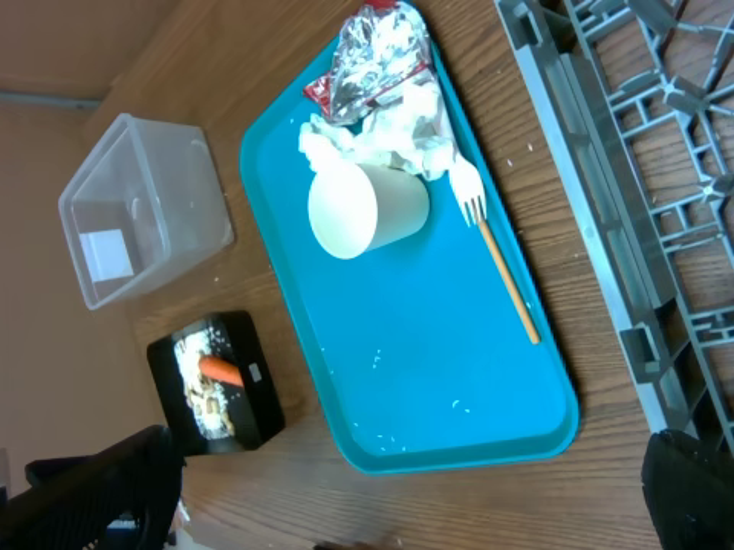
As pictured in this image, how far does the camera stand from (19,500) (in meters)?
0.067

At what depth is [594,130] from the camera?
27.6cm

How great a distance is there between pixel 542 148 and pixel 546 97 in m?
0.114

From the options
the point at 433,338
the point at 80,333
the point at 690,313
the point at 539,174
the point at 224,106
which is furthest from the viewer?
the point at 80,333

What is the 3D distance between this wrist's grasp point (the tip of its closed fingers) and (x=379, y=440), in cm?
46.2

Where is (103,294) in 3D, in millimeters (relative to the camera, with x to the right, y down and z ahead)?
(-416, 30, 824)

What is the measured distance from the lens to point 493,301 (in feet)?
1.338

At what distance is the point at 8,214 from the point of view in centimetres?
86.8

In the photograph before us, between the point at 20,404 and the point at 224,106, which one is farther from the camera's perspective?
the point at 20,404

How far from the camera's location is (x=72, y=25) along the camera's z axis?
2.306ft

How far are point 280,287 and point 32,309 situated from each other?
0.542 meters

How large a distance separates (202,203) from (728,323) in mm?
570

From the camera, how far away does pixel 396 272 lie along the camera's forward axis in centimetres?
47.6

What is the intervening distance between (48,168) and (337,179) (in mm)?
754

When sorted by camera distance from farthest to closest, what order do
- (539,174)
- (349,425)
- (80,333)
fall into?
1. (80,333)
2. (349,425)
3. (539,174)

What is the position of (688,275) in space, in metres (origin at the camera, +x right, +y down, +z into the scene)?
(0.206, 0.000, 0.298)

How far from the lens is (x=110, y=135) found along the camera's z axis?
25.01 inches

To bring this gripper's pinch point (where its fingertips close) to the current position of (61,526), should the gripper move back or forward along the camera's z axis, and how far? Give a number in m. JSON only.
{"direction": "back", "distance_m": 0.026}

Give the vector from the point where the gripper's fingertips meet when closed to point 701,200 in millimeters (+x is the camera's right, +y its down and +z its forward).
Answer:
(196, -80, 190)

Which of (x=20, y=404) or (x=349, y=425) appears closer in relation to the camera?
(x=349, y=425)

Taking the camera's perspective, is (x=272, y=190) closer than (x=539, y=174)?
No

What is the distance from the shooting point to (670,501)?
8.2cm

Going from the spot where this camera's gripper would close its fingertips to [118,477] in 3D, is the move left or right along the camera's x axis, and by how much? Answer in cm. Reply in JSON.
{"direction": "left", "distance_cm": 4.7}

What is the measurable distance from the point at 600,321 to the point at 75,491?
1.152ft

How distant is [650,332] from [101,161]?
2.288 ft

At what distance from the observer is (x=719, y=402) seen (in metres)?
0.289

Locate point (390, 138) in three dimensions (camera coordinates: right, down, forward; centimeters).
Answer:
(2.1, -11.4, 41.2)
